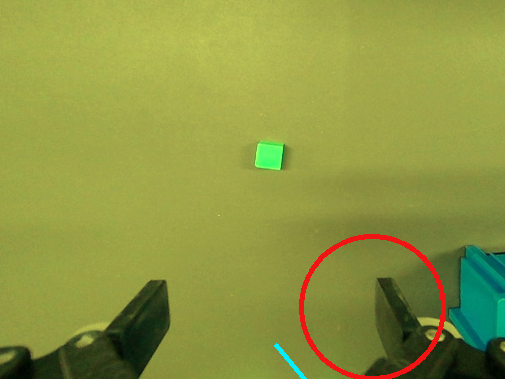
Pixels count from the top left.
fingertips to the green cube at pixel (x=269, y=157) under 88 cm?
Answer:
Yep.
